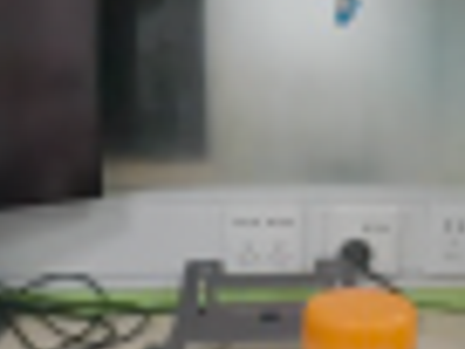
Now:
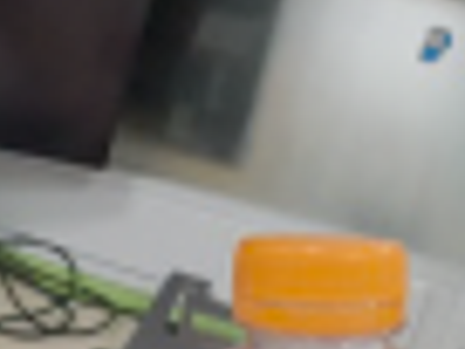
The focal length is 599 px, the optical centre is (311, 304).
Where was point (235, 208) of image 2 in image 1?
[219, 195]
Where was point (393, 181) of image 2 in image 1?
[344, 131]
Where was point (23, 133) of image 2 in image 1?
[23, 189]
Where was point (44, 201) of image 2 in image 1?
[54, 241]
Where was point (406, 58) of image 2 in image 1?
[324, 27]
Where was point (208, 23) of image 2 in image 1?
[148, 48]
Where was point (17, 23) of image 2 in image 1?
out of view
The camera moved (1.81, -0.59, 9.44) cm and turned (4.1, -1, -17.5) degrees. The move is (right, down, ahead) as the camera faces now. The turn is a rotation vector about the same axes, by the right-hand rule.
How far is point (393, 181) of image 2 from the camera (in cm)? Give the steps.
Same point in image 1: (344, 131)
Lens distortion: too large to triangulate
Estimated depth ~ 58.8 cm
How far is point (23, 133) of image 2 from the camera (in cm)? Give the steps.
Same point in image 1: (23, 189)
Lens distortion: too large to triangulate
Estimated depth ~ 50.8 cm
